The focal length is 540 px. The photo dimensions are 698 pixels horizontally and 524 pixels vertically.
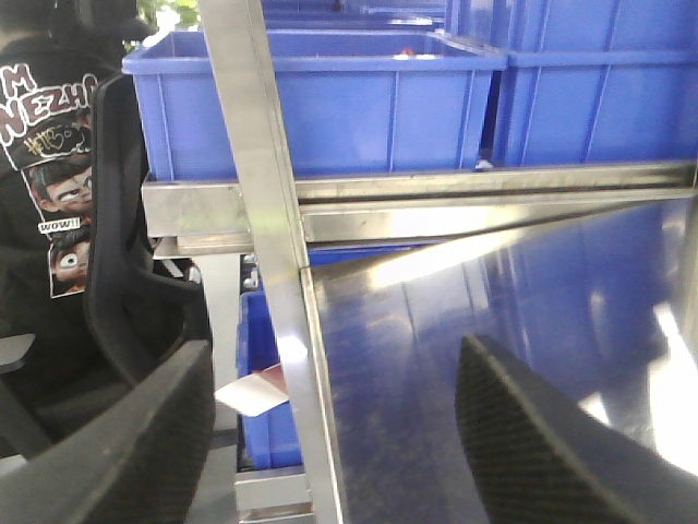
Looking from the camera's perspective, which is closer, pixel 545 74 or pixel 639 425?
pixel 639 425

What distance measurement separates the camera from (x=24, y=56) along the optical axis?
94.5 cm

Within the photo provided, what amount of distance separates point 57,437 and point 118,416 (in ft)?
3.63

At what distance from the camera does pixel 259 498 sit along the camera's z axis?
0.98m

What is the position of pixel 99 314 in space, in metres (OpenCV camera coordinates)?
(-0.412, 0.137, 0.948)

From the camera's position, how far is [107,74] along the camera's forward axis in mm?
1024

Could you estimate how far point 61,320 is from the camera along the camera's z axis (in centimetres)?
103.0

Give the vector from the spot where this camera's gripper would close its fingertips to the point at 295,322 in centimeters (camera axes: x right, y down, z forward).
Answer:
(-5.3, 8.3, 58.7)

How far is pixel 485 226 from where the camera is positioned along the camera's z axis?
28.82 inches

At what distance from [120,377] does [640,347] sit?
2.793 feet

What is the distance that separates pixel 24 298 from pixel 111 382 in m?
0.22

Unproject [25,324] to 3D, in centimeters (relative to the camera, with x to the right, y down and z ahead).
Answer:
(-57.7, 16.5, 101.2)

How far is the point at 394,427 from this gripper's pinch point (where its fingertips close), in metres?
0.34

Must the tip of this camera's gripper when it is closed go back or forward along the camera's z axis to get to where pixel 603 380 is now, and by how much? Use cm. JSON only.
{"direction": "forward", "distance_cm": 33.5}

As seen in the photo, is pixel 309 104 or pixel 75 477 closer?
pixel 75 477

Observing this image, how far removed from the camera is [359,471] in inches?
15.85

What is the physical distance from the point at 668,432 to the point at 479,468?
381 mm

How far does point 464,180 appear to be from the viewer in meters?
0.74

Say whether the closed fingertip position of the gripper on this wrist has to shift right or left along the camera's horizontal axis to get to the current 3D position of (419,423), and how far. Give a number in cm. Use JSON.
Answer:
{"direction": "right", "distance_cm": 6.8}

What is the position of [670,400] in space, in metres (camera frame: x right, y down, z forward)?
(0.266, 0.130, 0.428)

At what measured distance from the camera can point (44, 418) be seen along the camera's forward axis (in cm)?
99.6

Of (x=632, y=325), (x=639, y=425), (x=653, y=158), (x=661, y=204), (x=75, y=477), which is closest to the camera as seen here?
(x=75, y=477)

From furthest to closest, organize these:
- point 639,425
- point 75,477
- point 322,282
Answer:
point 322,282
point 639,425
point 75,477

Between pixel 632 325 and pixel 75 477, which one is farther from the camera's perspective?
pixel 632 325

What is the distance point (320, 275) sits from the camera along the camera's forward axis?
67.6 centimetres

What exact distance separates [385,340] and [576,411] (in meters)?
0.46

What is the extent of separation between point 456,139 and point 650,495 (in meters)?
0.71
